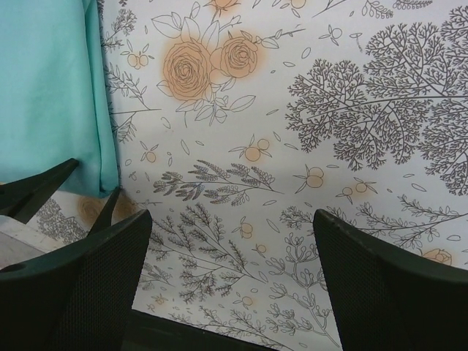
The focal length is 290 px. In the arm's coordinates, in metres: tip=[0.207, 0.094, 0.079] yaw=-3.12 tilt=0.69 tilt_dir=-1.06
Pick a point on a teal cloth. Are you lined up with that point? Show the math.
Teal cloth: at (54, 112)
Spot straight below the gripper: (266, 181)
Error right in the picture ~ -0.172 m
Error up in the picture ~ 0.048 m
Picture right, in the arm's axes = (cos(yaw), sin(yaw)) = (cos(-3.12), sin(-3.12)) = (-1.000, -0.022)
Picture up, in the arm's axes = (-sin(yaw), cos(yaw)) = (0.022, -1.000)
Move = error right * picture right + error up * picture up = -0.172 * (-1.000, -0.022) + 0.048 * (0.022, -1.000) = (0.173, -0.044) m
Target = tip + move = (0.207, 0.094) + (0.173, -0.044) = (0.380, 0.050) m
Distance to move = sqrt(0.173**2 + (-0.044)**2) = 0.179 m
Lined up (within 0.02 m)? 0.179 >= 0.02, so no
